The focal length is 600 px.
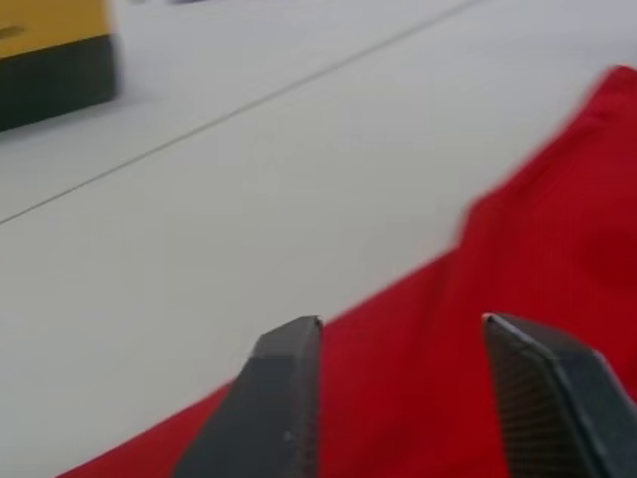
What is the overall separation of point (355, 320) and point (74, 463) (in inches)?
4.07

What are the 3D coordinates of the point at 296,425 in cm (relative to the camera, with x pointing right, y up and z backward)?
(-0.2, -2.0, -6.3)

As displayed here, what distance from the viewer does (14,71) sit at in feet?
1.14

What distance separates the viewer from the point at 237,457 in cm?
6.0

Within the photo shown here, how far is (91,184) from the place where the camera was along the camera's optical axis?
32.9cm

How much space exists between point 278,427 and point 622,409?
38 mm

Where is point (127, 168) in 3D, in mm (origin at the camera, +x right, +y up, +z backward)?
(-108, 40, -346)

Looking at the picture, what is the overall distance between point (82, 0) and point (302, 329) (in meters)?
0.33

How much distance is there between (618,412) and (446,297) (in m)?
0.16

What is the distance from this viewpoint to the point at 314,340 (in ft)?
0.28

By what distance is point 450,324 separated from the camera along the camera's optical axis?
0.696 ft

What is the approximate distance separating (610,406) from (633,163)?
0.915ft

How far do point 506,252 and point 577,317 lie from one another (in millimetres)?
45

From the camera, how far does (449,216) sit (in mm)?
282

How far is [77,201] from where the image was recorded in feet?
1.03

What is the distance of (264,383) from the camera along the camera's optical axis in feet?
0.23

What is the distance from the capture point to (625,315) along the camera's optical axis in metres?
0.21

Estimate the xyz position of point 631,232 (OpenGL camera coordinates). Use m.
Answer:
(0.135, 0.003, -0.252)
